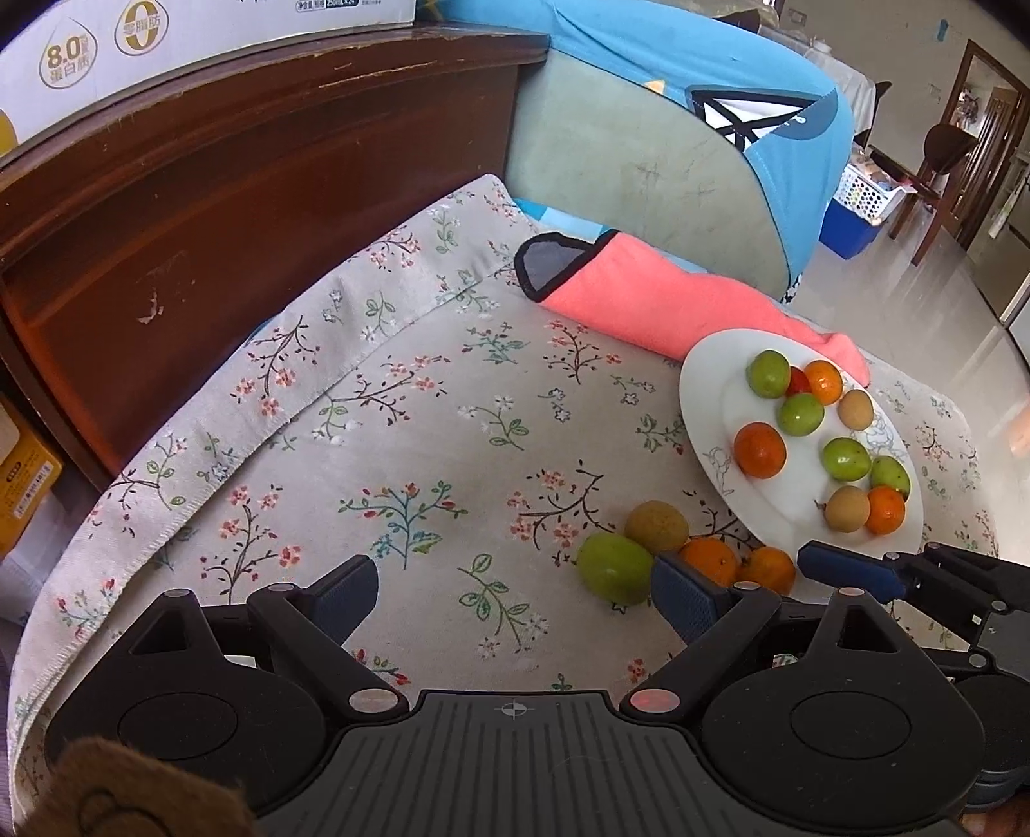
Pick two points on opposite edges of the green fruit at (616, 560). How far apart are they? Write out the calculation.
True size ≈ 2.8 cm
Endpoints: (605, 600), (624, 537)
Size in the image = √((624 − 605)² + (600 − 537)²) = 66 px
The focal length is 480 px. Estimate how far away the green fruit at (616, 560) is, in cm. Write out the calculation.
Distance = focal length × true size ÷ size in the image = 480 × 2.8 ÷ 66 = 20.4 cm
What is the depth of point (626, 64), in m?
0.320
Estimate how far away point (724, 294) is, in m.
0.340
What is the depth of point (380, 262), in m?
0.288
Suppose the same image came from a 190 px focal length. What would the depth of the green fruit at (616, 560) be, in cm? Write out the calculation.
Distance = focal length × true size ÷ size in the image = 190 × 2.8 ÷ 66 = 8.1 cm
